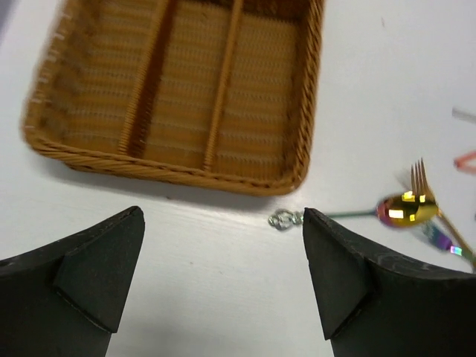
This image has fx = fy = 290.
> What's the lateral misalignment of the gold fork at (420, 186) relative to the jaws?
25.0 cm to the right
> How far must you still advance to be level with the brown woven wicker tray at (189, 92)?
23.8 cm
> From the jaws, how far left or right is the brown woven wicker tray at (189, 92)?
5.1 cm to the left
